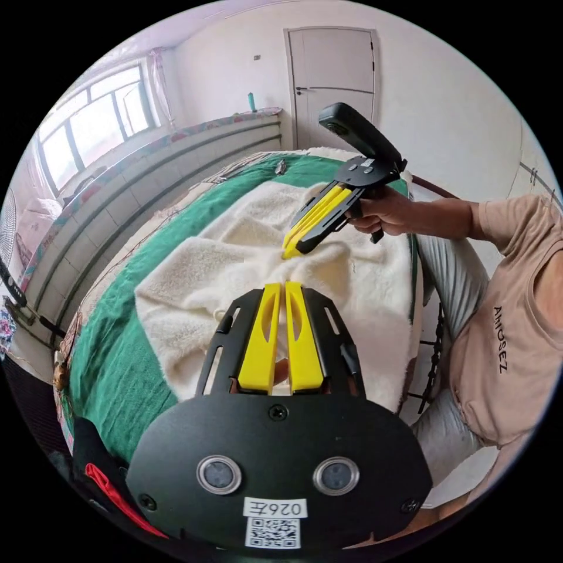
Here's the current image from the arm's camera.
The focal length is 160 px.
What's farther from the viewpoint: the point at (163, 162) or the point at (158, 273)? point at (163, 162)
16 cm — is the point at (234, 236) closer than that to the camera? Yes or no? No
does the point at (304, 359) sit closer to the lens than the point at (180, 181) does
Yes or no? Yes
Need depth of the point at (267, 190) from the camera. [centimeters] Leave out the unit. 50.0
